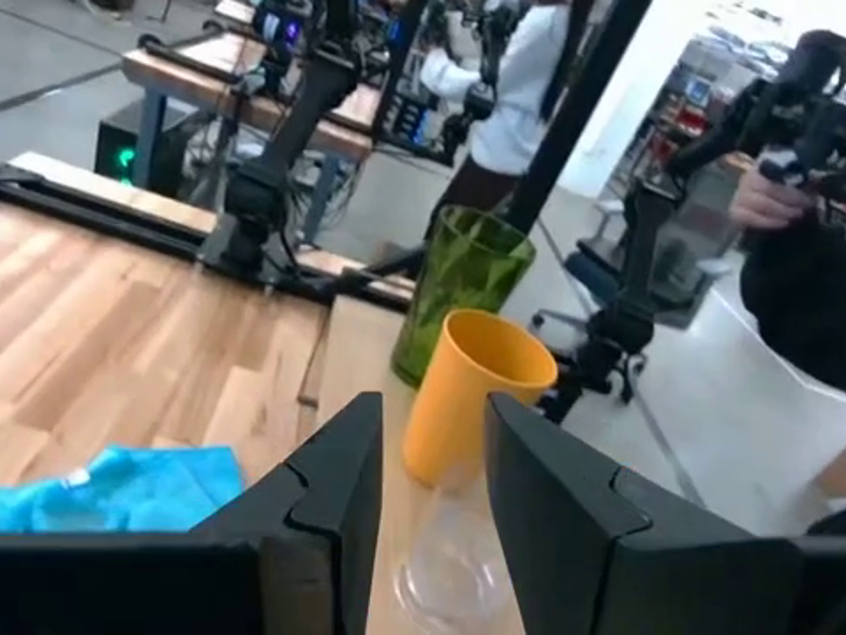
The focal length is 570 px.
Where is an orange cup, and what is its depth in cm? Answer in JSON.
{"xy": [446, 417], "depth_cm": 39.8}
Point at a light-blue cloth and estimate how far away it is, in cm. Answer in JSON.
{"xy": [145, 491], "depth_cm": 50.6}
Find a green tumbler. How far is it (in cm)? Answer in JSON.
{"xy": [482, 254], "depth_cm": 47.4}
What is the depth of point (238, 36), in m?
2.299
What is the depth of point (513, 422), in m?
0.091
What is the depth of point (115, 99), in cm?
372.2
